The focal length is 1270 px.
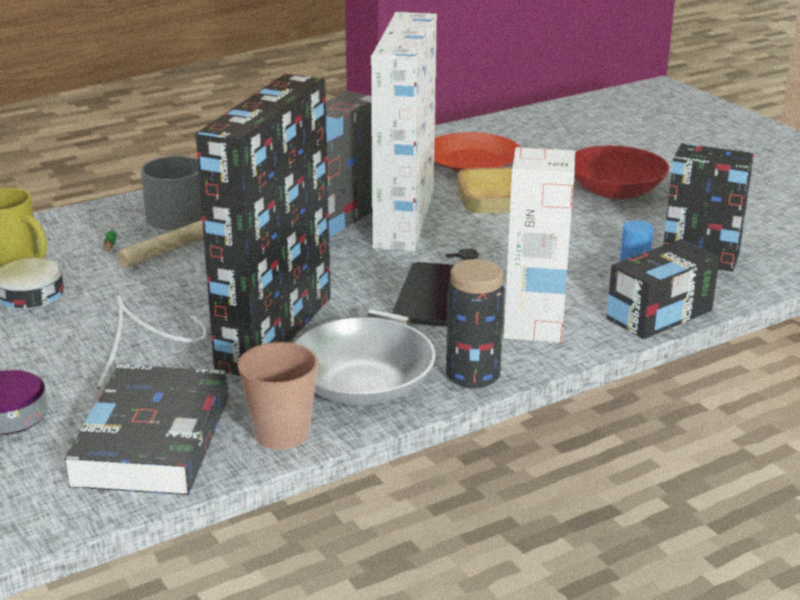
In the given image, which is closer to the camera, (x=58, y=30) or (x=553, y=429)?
(x=553, y=429)

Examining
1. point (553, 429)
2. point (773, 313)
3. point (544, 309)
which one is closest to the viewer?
point (544, 309)

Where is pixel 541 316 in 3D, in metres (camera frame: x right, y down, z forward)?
(0.170, 0.020, 1.521)

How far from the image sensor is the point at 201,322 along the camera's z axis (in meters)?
1.564

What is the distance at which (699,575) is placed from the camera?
2181 mm

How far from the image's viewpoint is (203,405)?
1.346 meters

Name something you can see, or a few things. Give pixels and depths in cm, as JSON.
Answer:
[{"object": "book", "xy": [149, 430], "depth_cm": 130.5}, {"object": "phone", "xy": [425, 294], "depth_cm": 162.4}]

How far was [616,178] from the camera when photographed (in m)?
1.970

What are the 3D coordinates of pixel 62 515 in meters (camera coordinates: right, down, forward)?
(-0.329, 0.210, 1.237)

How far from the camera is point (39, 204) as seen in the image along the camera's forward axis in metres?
3.535

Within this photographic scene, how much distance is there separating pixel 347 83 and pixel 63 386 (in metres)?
1.459

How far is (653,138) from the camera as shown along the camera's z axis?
213.3 centimetres

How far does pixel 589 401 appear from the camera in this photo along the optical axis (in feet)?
8.731

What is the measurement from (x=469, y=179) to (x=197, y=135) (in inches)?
27.48

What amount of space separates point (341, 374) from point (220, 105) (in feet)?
9.629

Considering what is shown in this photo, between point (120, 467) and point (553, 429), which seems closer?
point (120, 467)

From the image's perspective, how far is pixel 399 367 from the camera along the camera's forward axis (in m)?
1.468

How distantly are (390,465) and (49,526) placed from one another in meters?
1.281
